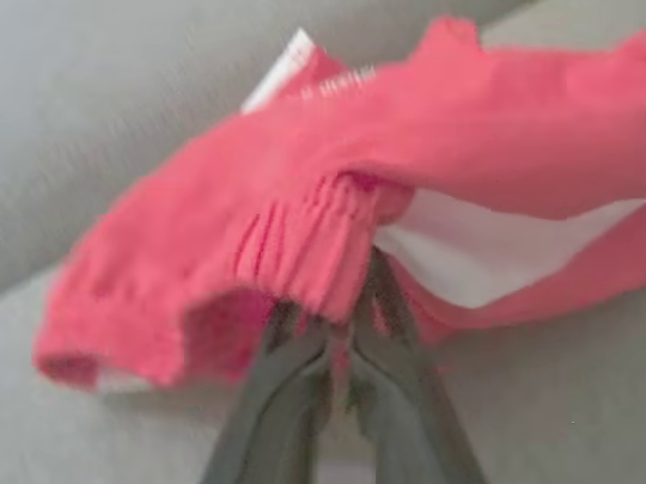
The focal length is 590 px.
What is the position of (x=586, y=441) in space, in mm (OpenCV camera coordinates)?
(83, 63, 183)

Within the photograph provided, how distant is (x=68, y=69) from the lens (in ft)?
1.35

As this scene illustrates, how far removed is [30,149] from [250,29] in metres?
0.17

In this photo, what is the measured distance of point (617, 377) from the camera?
0.636 feet

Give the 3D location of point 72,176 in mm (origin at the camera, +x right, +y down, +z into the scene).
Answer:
(-156, -41, 367)

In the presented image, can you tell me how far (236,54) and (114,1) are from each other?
5.00 inches

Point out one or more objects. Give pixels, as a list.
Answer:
- garment (529, 136)

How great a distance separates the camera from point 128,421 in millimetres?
221

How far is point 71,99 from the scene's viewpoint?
1.300 feet

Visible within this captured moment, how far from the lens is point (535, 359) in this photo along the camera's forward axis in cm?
20.3

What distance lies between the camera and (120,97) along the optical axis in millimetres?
394

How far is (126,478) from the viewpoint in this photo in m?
0.20

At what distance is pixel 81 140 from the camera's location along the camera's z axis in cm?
37.7
